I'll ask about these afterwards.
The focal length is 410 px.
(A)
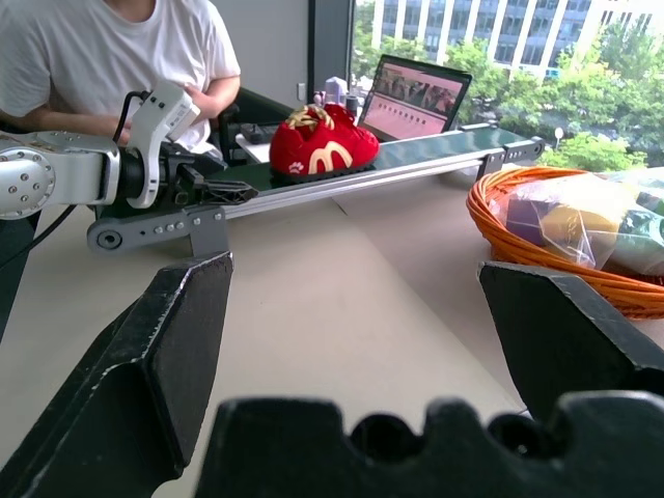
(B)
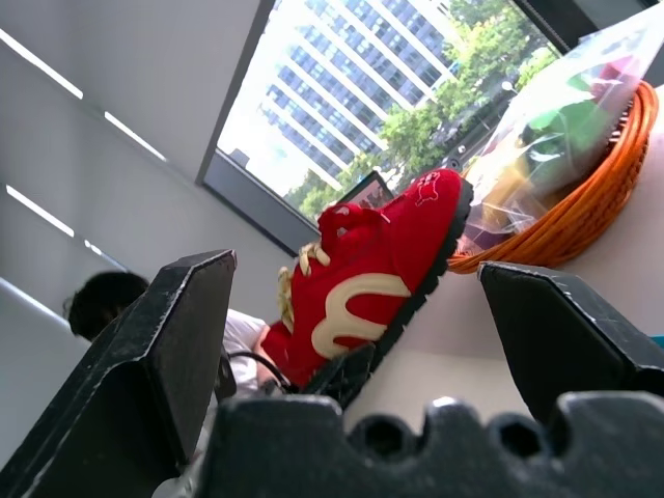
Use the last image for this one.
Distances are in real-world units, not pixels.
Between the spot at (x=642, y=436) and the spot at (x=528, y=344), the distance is 3.7 centimetres.
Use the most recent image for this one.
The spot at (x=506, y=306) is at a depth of 9.1 centimetres.
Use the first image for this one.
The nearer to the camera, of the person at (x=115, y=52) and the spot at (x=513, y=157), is the spot at (x=513, y=157).
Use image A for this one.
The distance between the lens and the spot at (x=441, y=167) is 56.6 centimetres.
